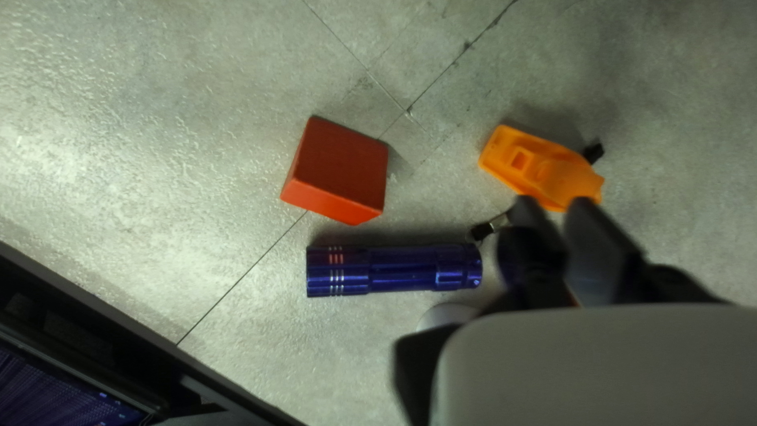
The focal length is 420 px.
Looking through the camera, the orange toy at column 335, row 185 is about 17cm away.
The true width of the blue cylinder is 2cm.
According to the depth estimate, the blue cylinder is 20cm from the camera.
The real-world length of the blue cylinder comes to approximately 9cm.
